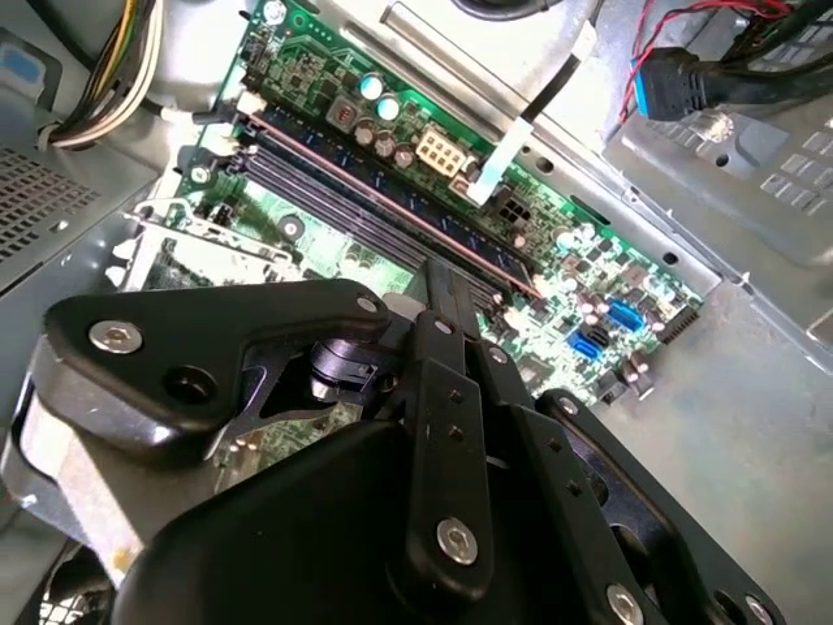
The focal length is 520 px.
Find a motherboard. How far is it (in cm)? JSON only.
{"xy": [336, 168], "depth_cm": 19.1}
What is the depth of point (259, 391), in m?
0.094
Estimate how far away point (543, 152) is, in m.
0.230
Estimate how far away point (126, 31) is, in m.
0.189
